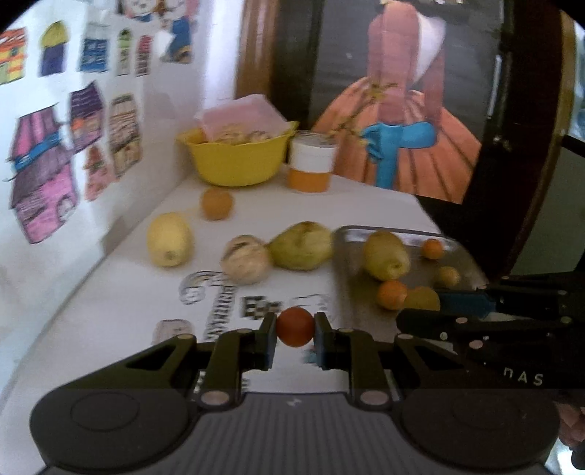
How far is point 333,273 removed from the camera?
0.985ft

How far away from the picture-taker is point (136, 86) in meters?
0.256

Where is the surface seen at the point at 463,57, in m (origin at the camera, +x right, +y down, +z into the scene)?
(0.528, -0.613, 0.550)

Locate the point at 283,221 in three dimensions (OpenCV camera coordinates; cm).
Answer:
(-1.5, -4.6, 38.9)

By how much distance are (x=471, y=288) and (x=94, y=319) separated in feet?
1.382

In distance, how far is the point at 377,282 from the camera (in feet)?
0.963

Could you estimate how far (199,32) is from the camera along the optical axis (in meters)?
0.369

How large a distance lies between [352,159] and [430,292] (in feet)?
2.311

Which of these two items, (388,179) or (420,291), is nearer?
(420,291)

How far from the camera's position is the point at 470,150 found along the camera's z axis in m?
0.726

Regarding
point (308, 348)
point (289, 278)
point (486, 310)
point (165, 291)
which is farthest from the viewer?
point (289, 278)

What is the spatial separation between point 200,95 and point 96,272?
1.388ft

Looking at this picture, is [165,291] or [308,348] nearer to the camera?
[308,348]

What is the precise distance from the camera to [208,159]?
40.5 cm

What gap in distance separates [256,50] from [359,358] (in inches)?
23.25

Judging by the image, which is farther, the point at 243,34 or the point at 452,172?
the point at 452,172

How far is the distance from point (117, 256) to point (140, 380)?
0.274 m

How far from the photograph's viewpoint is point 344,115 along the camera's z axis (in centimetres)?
71.2

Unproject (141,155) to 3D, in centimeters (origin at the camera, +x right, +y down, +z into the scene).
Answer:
(-21.0, -13.4, 31.1)

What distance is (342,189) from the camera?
1.730ft

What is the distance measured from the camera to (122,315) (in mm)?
208

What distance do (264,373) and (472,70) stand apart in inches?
38.22

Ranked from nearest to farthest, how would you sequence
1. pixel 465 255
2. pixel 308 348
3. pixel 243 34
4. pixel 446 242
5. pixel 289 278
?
pixel 308 348 → pixel 289 278 → pixel 465 255 → pixel 446 242 → pixel 243 34
